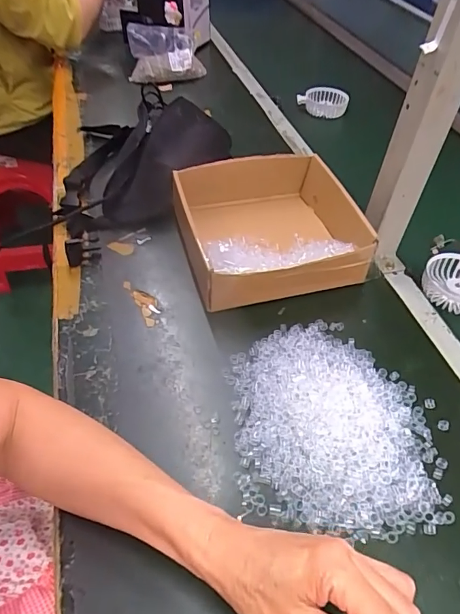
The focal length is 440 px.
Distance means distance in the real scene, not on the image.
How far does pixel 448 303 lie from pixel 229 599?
43.7cm

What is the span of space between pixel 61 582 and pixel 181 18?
1071 mm

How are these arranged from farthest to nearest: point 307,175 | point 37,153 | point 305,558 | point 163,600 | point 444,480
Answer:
point 37,153 > point 307,175 > point 444,480 > point 163,600 > point 305,558

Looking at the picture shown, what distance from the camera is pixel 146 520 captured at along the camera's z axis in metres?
0.30

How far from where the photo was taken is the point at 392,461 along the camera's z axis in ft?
1.24

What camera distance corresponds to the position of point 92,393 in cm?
43.7

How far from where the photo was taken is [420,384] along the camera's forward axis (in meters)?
0.45

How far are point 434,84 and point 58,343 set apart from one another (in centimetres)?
46.5

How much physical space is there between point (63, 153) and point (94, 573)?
650 millimetres

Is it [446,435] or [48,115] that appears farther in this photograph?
[48,115]

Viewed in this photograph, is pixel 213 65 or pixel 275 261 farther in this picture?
pixel 213 65

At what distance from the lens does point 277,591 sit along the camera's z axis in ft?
0.81

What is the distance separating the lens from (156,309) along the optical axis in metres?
0.51

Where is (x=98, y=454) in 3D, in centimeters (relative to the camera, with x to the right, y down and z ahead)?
(-9.9, 11.1, 33.4)

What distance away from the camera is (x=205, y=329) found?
495mm

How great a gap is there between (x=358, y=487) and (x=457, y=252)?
371 mm

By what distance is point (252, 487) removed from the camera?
375 millimetres

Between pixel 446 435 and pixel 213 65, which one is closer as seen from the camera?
pixel 446 435

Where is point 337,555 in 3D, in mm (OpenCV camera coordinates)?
(60, 139, 248)

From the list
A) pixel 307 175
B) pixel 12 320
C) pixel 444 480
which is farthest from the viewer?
pixel 12 320

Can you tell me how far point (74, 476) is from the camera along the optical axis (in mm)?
326

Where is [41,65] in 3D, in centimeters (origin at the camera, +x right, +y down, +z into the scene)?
(-44.6, -57.2, 104.9)

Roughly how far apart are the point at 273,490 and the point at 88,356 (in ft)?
0.75
